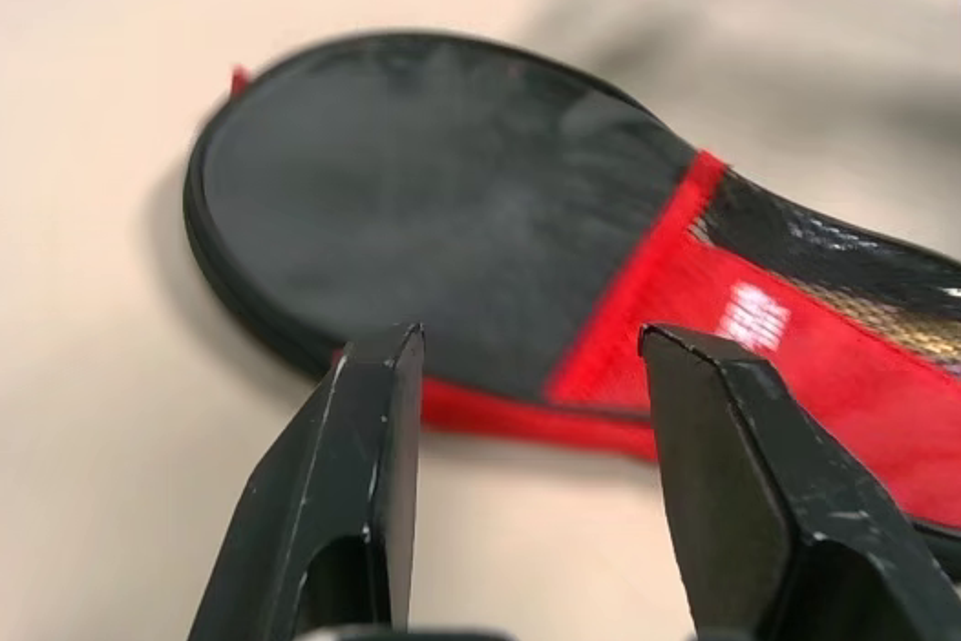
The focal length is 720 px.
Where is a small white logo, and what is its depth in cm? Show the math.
Location: (753, 320)
Endpoints: (726, 308), (784, 330)
Size in the image = √((784 − 726)² + (330 − 308)²) = 62 px
Actual size ≈ 1.7 cm
Depth = focal length × actual size / size in the image = 720 × 1.7 / 62 = 19.7 cm
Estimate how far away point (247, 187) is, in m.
0.233
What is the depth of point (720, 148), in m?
0.305
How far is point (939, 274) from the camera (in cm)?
23.6
